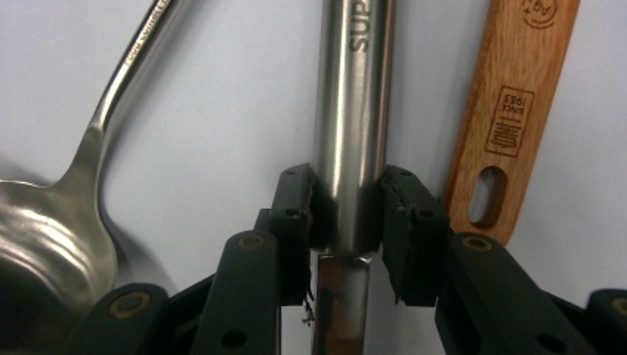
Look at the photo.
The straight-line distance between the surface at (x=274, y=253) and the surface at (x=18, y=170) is 4.2 inches.
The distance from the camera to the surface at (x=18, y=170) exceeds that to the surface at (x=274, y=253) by 1.7 inches.
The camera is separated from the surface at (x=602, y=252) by 4.4 inches.
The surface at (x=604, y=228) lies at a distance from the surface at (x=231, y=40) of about 5.6 inches.
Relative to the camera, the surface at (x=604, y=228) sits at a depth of 4.4 inches.
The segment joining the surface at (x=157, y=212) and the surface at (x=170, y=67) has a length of 2.0 inches.
